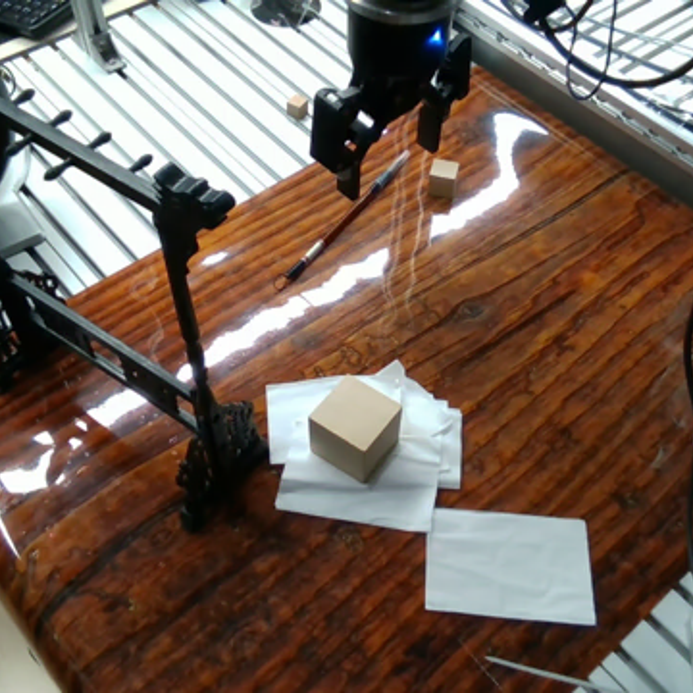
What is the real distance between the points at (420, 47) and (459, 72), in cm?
9.9
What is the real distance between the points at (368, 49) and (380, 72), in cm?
1.8
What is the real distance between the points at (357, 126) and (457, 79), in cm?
10.0
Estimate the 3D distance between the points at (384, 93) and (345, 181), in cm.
7.8
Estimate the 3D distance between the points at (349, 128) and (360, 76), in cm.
5.1
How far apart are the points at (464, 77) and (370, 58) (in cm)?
11.7
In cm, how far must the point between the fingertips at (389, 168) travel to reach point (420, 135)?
4.4
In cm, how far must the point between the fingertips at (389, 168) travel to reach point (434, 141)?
4.5
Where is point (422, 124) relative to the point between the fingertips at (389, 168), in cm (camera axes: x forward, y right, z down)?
0.5, 2.8, -3.8
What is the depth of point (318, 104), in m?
0.646
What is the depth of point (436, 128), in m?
0.737
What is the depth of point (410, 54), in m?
0.617
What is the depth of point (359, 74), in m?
0.643
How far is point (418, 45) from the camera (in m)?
0.613
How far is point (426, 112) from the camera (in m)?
0.737
